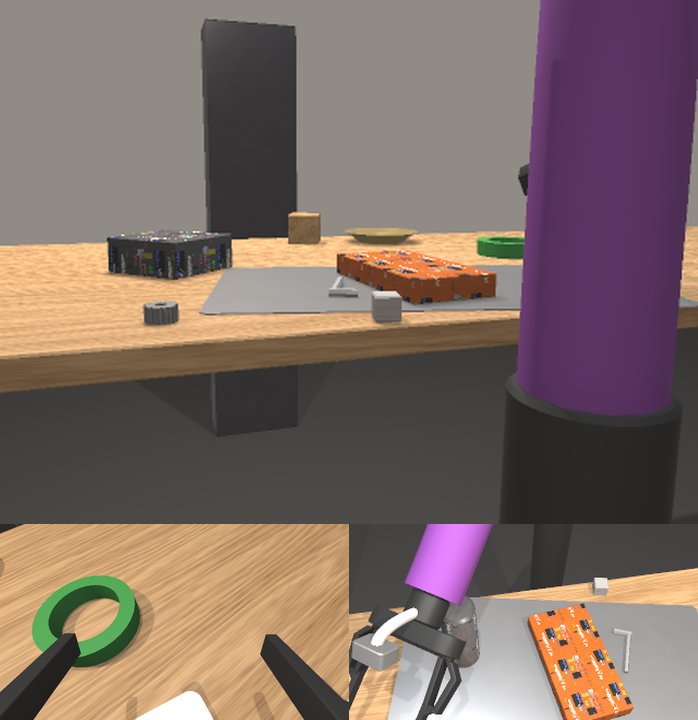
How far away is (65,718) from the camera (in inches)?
6.30

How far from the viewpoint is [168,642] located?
0.632 ft

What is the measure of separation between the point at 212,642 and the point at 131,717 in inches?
4.07

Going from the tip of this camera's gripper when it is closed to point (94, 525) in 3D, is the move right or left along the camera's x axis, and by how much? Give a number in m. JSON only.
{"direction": "left", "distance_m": 0.149}

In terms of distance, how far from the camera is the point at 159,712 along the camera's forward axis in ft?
0.509

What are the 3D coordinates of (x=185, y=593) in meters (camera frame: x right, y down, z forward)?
(0.015, -0.037, 0.230)

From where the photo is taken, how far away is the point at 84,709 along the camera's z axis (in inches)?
6.41

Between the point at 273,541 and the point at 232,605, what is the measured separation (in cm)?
14.2

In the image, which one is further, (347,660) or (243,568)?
(243,568)

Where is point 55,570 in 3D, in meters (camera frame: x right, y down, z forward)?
(-0.180, -0.078, 0.276)

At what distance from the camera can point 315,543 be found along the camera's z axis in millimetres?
262

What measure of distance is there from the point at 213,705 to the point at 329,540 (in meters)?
0.291

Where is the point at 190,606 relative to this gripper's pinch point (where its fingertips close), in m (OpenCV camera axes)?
(0.022, -0.031, 0.116)

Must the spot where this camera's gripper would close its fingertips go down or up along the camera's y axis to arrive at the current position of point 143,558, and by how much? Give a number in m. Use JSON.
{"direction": "up", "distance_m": 0.109}

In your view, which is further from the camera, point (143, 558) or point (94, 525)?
point (94, 525)

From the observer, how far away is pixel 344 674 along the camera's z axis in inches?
6.35

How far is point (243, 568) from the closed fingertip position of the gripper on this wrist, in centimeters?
19.3

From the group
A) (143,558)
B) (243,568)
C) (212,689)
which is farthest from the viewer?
(143,558)

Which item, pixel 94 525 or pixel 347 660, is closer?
pixel 347 660

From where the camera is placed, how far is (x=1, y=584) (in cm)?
26.9

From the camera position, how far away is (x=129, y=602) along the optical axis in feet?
0.644

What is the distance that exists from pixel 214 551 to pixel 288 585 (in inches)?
4.35

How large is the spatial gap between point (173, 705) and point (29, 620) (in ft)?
0.674

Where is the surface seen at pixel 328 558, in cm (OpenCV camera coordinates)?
(20.6, -8.6, 24.4)

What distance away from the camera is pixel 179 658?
7.18 inches

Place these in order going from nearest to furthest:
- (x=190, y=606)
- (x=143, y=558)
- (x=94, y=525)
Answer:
(x=190, y=606)
(x=143, y=558)
(x=94, y=525)

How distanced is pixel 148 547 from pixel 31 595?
0.180 m
